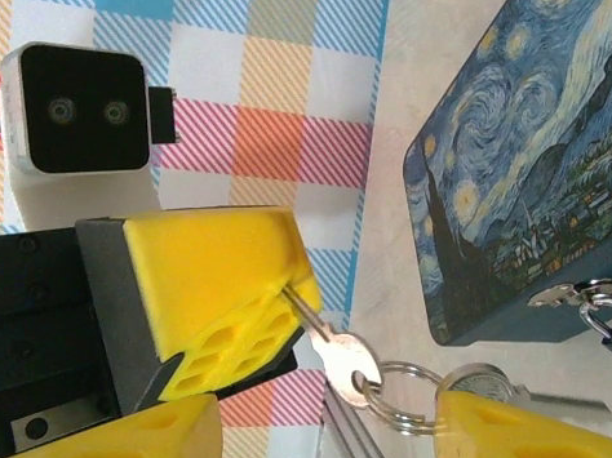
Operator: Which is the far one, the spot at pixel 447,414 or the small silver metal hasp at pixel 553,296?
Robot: small silver metal hasp at pixel 553,296
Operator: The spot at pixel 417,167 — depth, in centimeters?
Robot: 30.8
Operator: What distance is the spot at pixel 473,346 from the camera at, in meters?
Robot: 0.367
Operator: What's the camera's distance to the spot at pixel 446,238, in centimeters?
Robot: 26.8
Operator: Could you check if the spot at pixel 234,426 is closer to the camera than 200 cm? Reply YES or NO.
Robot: YES
